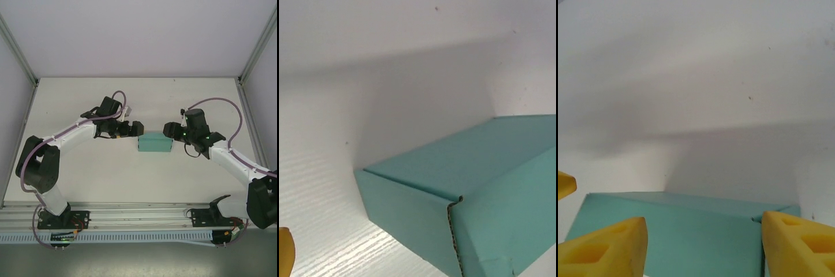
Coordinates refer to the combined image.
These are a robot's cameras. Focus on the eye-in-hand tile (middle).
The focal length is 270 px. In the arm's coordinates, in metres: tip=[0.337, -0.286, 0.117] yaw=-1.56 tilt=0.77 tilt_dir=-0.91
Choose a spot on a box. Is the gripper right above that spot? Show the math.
Box: pixel (492, 210)
Where the gripper would land: (330, 190)
Offset right in the picture ≈ 0.034 m
Offset up in the picture ≈ 0.005 m (measured parallel to the ground, though from here the point appears below the landing spot)
Picture right, in the arm's axes = (cos(yaw), sin(yaw)) = (cos(-1.56), sin(-1.56)) = (0.011, -1.000)
Picture up, in the arm's axes = (-sin(yaw), cos(yaw)) = (1.000, 0.011)
Move = offset right · picture right + offset up · picture up = 0.034 · (0.011, -1.000) + 0.005 · (1.000, 0.011) = (0.005, -0.034) m
New position = tip + move = (0.337, -0.286) + (0.005, -0.034) = (0.342, -0.320) m
Length of the move = √(0.005² + (-0.034)²) = 0.034 m
Lined up (within 0.02 m)? 0.034 ≥ 0.02, so no
